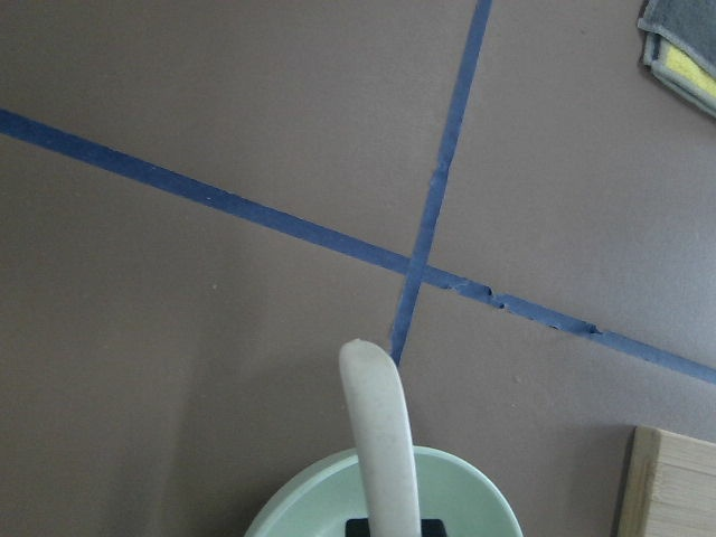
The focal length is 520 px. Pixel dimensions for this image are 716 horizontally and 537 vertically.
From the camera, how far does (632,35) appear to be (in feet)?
1.16

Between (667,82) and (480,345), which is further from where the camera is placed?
(667,82)

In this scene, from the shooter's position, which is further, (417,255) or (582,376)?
(582,376)

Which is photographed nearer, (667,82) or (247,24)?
(247,24)

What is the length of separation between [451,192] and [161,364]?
17.6 cm

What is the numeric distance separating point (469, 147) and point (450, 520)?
19.9 cm

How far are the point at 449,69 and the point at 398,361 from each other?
0.17 m

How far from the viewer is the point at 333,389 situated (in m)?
0.26

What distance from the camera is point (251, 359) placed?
250 millimetres

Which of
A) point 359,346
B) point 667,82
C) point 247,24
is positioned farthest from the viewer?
point 667,82

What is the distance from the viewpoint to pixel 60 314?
0.22m

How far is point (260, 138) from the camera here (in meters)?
0.26

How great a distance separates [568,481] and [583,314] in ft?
0.33

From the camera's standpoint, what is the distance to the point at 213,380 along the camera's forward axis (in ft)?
0.80

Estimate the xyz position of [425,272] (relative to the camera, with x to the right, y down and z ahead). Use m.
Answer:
(0.037, 0.000, 0.286)

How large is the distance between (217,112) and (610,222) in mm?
249

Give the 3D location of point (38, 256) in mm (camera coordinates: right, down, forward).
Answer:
(-137, -6, 223)

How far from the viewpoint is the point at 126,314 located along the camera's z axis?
0.23m

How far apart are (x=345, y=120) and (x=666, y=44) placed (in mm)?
241

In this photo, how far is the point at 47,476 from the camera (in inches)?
8.60

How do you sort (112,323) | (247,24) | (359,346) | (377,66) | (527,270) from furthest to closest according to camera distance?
(527,270)
(377,66)
(247,24)
(112,323)
(359,346)

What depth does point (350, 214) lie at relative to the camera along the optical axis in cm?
27.3

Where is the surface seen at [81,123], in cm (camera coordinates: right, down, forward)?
(-12.4, -6.6, 23.1)
